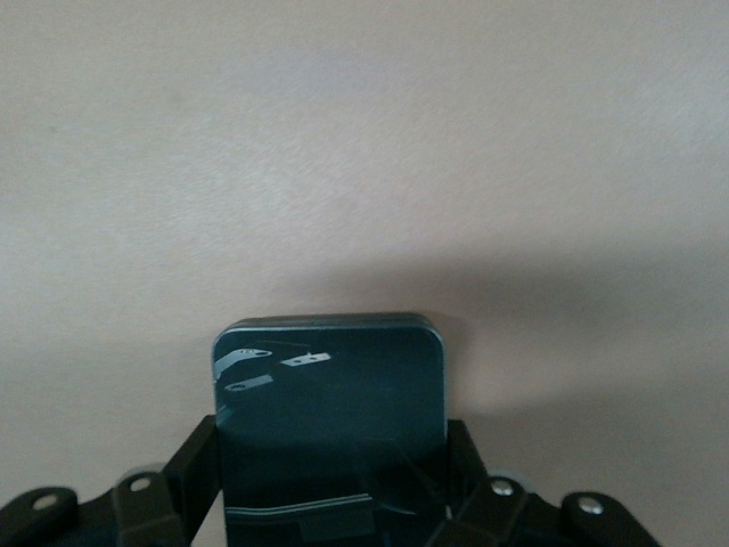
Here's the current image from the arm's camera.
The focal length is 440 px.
Question: How far from the camera would you say the phone seen at (329,432) is?
Answer: I'd say 136 mm.

Question: How far from the camera would you say point (75,259) is?
Answer: I'd say 167 mm.

Question: How far from the camera would you say point (391,527) is?
Answer: I'd say 136 mm.

